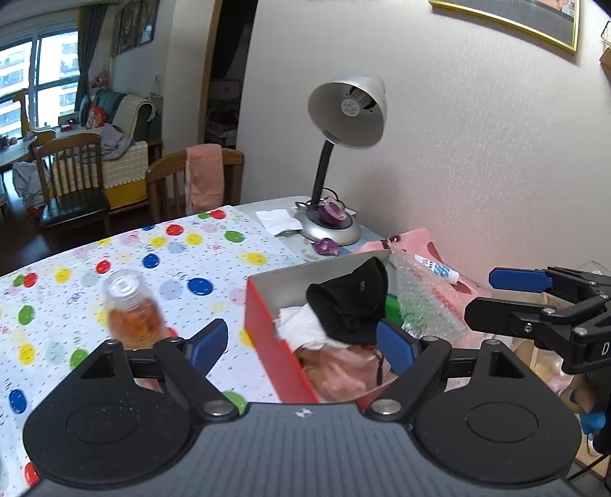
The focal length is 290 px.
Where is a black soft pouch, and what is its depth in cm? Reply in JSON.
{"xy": [348, 304], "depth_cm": 36.0}
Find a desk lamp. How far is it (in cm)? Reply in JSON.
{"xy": [346, 109], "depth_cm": 44.6}
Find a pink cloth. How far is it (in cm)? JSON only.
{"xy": [204, 180], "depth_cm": 106.8}
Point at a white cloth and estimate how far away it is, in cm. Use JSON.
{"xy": [277, 221], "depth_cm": 70.5}
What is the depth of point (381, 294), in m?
0.34
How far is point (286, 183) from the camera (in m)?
1.02
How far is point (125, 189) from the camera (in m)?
1.59
